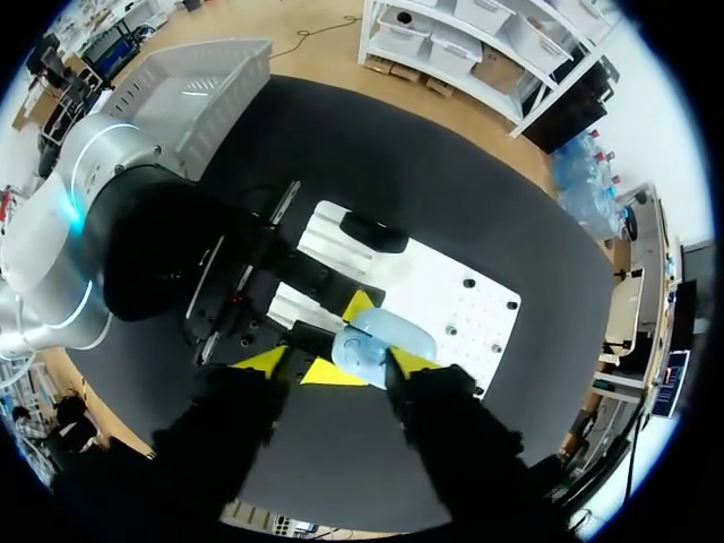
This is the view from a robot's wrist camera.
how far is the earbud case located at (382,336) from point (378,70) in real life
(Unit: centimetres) 167.0 cm
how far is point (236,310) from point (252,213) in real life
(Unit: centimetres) 5.7 cm
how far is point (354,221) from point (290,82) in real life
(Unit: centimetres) 27.1 cm
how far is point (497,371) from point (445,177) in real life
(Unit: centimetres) 27.6 cm
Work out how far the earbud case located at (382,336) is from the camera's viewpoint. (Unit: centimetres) 11.3 cm
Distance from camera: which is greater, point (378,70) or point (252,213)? Point (378,70)
